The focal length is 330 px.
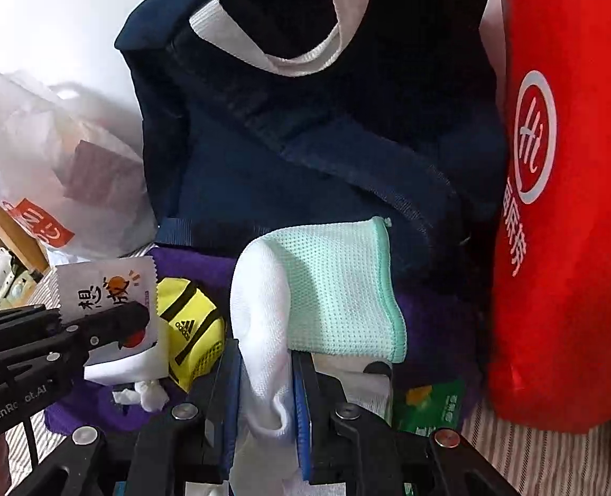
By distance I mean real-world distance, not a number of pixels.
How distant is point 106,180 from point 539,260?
42.3 centimetres

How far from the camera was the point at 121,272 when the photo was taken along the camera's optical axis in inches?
6.52

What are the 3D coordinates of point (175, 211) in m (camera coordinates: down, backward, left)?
(-0.044, -0.350, 0.147)

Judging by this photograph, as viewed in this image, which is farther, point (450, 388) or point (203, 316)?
point (203, 316)

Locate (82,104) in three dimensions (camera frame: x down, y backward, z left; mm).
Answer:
(-241, -395, 348)

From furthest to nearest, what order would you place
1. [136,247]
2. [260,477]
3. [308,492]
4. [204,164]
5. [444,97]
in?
[136,247], [204,164], [444,97], [308,492], [260,477]

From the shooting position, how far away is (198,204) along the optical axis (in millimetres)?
325

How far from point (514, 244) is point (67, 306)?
277mm

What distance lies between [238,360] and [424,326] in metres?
0.168

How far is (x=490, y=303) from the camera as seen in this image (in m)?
0.224

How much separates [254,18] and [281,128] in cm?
8.9

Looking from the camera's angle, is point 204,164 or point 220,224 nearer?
point 220,224

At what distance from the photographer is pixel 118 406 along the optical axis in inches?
9.14

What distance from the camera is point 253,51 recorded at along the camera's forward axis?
157 millimetres

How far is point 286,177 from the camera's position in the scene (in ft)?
1.021

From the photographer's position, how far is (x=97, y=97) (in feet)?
1.262

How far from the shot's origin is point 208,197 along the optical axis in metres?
0.327

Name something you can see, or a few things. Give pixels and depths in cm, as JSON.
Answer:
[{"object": "thin flat packet", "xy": [106, 297], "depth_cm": 15.8}, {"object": "white sock", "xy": [265, 329], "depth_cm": 9.9}]
